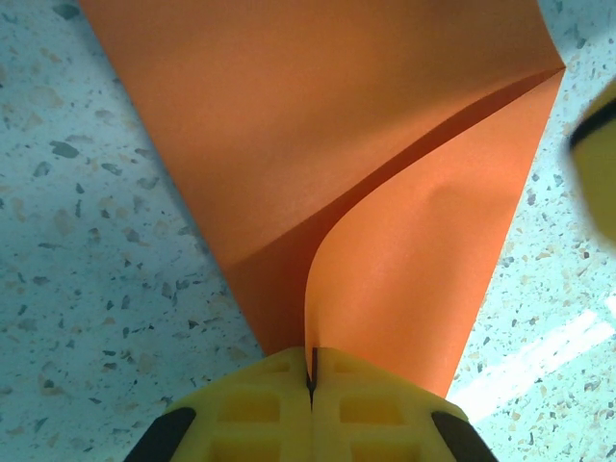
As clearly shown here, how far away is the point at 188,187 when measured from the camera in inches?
3.22

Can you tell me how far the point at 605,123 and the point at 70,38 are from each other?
91mm

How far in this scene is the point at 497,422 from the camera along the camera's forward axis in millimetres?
113

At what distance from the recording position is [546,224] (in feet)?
0.347

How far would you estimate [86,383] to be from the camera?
0.084 meters

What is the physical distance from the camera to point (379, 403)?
0.229 feet

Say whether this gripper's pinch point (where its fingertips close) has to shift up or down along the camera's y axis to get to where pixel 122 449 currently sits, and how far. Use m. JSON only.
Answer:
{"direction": "down", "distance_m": 0.018}

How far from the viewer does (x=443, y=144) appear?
0.092 meters

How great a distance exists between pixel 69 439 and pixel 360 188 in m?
0.089

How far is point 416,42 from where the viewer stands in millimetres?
88

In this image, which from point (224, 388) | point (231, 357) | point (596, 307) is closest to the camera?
point (224, 388)

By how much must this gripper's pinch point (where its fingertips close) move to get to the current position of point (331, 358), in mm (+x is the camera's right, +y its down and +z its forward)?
(4, -6, -11)

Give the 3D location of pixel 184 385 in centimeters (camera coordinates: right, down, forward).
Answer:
(-3.0, 3.7, 8.9)

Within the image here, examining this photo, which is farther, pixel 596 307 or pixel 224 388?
pixel 596 307

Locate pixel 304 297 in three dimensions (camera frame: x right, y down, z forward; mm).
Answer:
(-1, 16, 91)

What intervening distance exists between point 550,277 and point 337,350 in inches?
2.74

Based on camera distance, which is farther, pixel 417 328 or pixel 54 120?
pixel 417 328

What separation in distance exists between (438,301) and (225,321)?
0.180 ft

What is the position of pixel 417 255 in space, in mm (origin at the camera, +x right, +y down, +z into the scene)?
(28, 6, 95)

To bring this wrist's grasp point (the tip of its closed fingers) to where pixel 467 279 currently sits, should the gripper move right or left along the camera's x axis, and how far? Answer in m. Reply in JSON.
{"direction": "right", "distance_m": 0.041}

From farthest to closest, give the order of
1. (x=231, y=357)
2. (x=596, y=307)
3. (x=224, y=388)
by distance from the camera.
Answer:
1. (x=596, y=307)
2. (x=231, y=357)
3. (x=224, y=388)

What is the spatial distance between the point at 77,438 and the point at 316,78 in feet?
0.324

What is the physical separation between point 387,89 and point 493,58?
0.097ft

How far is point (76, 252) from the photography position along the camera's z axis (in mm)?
79

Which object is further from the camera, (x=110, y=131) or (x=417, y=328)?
(x=417, y=328)

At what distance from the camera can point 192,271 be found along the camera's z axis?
8.5cm

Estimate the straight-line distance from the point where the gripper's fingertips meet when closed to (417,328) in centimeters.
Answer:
2.9
